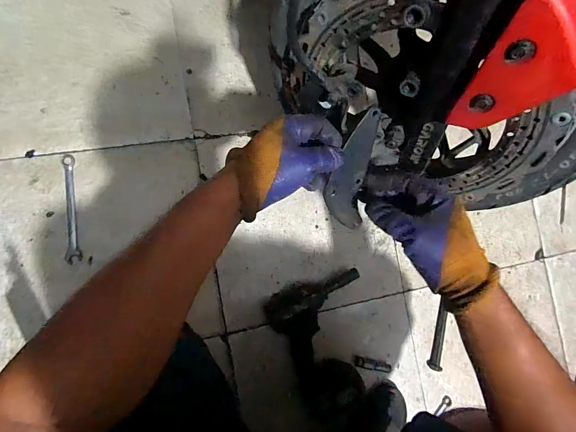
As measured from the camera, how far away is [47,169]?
1.978ft

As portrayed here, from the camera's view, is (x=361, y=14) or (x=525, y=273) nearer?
(x=361, y=14)

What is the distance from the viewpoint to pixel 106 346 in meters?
0.241

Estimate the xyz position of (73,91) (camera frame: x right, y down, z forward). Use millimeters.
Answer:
(-408, -237, 611)

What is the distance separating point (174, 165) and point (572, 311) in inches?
40.76

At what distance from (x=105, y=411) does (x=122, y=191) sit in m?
0.475

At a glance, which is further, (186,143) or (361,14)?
(186,143)

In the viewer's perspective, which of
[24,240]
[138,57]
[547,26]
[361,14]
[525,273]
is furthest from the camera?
[525,273]

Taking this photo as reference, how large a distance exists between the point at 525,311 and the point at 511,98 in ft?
2.434

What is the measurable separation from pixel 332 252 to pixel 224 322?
268mm

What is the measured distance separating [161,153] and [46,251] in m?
0.274

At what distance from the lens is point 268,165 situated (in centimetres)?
29.5

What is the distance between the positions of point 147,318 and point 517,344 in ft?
1.062

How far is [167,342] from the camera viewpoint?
0.281 m

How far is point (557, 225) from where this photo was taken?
2.731 ft

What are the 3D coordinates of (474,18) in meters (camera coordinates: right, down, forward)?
(0.144, -0.152, 0.248)

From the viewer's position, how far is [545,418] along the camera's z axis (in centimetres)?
27.0

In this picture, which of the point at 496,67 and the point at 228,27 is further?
the point at 228,27

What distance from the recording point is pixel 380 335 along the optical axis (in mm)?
714

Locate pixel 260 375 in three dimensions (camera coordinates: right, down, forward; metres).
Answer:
(-0.053, 0.310, 0.621)

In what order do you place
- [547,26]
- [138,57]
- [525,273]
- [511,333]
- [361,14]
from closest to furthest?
[547,26] → [511,333] → [361,14] → [138,57] → [525,273]

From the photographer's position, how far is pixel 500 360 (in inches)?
11.50

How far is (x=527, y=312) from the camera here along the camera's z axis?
79.8 centimetres
